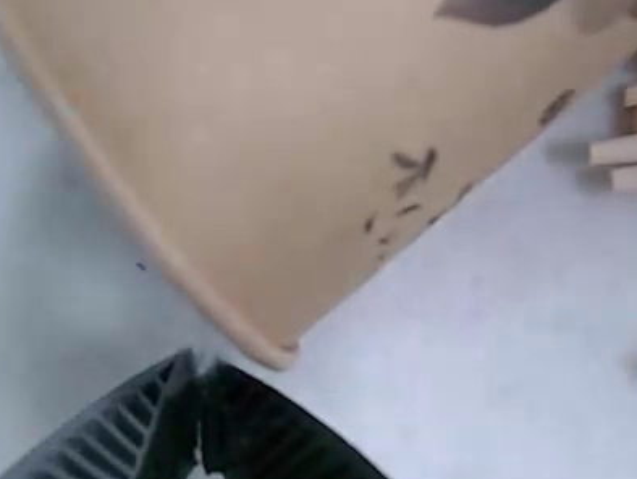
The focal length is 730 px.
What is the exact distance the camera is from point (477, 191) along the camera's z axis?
0.416ft

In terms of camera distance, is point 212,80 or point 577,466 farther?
point 577,466

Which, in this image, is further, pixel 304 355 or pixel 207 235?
pixel 304 355

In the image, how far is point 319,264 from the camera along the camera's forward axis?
3.44 inches

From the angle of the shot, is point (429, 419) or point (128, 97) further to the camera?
point (429, 419)

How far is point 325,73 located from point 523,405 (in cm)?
7.3

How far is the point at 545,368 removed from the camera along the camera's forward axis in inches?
4.91

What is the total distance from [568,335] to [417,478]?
0.111 feet

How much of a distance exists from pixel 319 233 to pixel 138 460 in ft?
0.14

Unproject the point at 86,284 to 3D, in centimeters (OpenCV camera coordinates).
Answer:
(-4.3, 0.8, 13.4)

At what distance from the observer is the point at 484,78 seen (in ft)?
0.28

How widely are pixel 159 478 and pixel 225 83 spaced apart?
58 millimetres

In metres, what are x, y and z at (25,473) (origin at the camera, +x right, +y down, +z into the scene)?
(-0.040, 0.032, 0.096)

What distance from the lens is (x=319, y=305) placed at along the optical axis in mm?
93

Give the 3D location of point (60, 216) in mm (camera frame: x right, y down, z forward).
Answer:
(-49, -4, 135)

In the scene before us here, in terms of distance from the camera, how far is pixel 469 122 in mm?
87

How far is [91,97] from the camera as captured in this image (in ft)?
0.24

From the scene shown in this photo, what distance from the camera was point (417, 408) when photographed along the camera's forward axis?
127 millimetres

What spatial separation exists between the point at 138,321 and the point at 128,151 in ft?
0.21

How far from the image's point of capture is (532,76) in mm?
88

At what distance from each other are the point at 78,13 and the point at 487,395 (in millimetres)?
88
